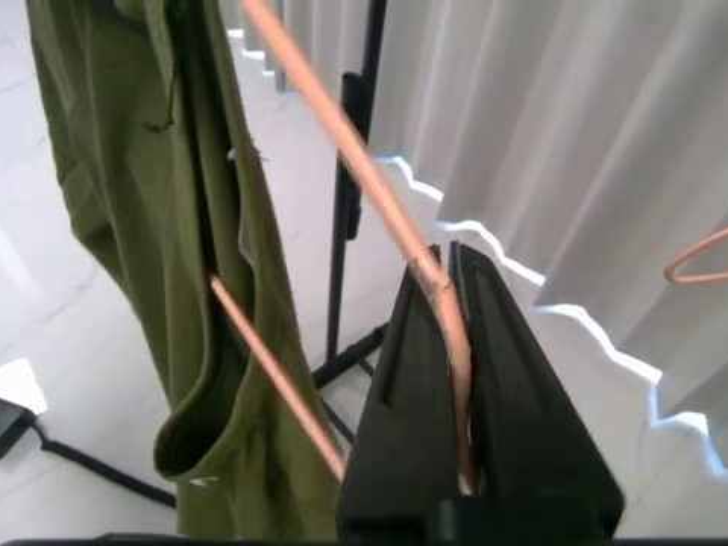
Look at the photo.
What depth does the camera see point column 470, row 170 at? Measure in centimeters.
140.7
What depth would a depth sensor at the camera report for point column 631, row 373? Measure in centimeters.
125.8
Camera distance of point column 501, row 40? Measure in centimeters.
114.1
